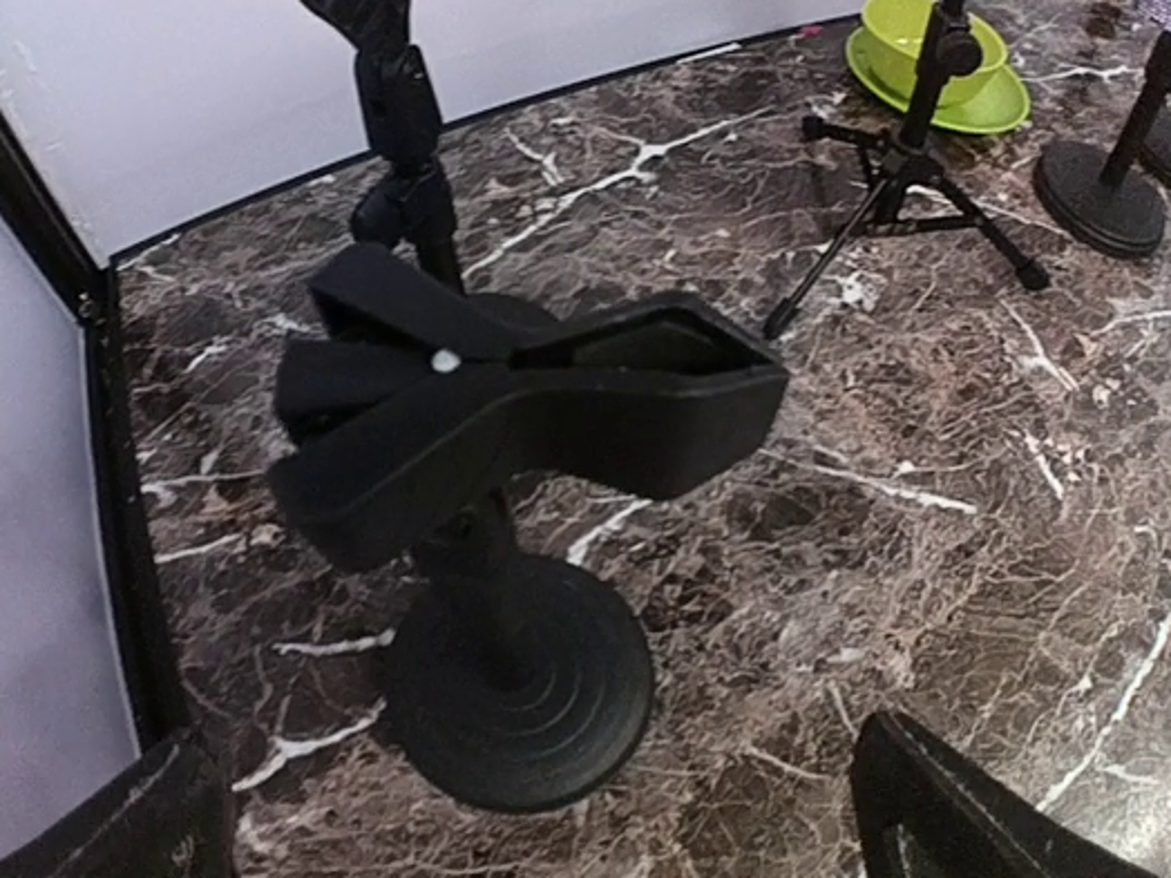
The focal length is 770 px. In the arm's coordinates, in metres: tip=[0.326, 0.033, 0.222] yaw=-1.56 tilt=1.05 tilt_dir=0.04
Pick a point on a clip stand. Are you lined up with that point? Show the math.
Clip stand: at (895, 164)
Going straight down, the gripper lands at: (580, 827)
Error right in the picture ≈ 0.180 m
Error up in the picture ≈ 0.284 m
Picture right, in the arm's axes = (cos(yaw), sin(yaw)) = (cos(-1.56), sin(-1.56)) = (0.011, -1.000)
Picture up, in the arm's axes = (-sin(yaw), cos(yaw)) = (1.000, 0.011)
Move = error right × picture right + error up × picture up = 0.180 × (0.011, -1.000) + 0.284 × (1.000, 0.011) = (0.286, -0.177) m
Goal = tip + move = (0.326, 0.033) + (0.286, -0.177) = (0.612, -0.144) m
Distance to move = √(0.286² + (-0.177)²) = 0.336 m
Lined up (within 0.02 m)? 0.336 ≥ 0.02, so no
